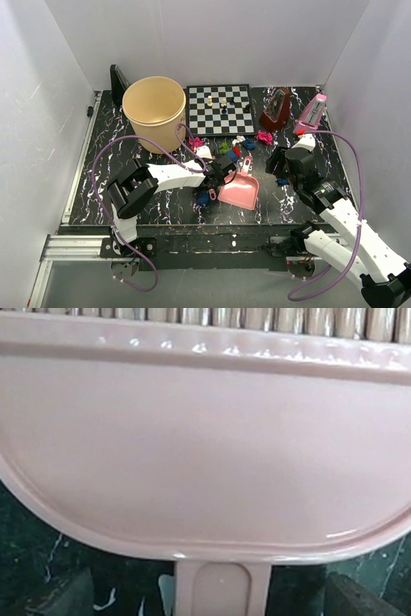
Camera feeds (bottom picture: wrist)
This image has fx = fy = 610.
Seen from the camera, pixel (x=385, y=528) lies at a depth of 0.14 m.
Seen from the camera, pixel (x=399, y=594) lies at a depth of 0.16 m.
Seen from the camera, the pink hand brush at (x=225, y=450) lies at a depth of 0.14 m.
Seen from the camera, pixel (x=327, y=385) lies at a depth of 0.13 m.
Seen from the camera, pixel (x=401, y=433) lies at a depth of 0.14 m.
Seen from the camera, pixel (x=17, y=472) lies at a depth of 0.13 m.
